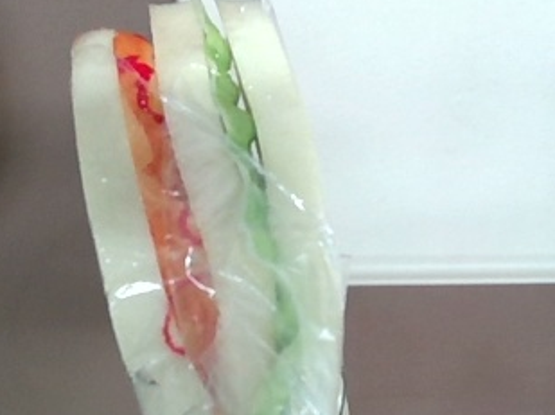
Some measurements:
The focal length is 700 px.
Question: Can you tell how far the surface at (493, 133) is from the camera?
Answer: 48 centimeters

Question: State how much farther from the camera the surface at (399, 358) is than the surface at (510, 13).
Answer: 9 centimeters

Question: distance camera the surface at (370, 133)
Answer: 48 centimeters

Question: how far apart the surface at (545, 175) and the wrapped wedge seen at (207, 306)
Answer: 42 centimeters

